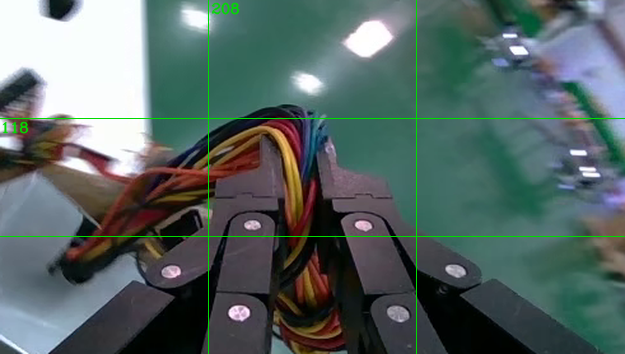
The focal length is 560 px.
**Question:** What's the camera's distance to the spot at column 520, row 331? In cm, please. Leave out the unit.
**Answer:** 9.1

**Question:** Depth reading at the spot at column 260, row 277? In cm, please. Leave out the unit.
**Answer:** 9.8

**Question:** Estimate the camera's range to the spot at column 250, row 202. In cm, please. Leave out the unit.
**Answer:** 12.5

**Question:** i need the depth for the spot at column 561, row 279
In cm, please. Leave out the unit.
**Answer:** 401.5

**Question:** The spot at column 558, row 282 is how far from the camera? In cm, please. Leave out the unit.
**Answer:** 393.0

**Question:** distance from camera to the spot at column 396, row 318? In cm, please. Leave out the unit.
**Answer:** 9.1

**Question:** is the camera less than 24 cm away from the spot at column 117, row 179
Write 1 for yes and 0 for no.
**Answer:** 0

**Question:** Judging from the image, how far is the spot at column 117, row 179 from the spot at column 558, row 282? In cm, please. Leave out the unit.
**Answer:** 395.2

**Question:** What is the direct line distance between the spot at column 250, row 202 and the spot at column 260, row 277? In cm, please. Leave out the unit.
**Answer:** 3.0

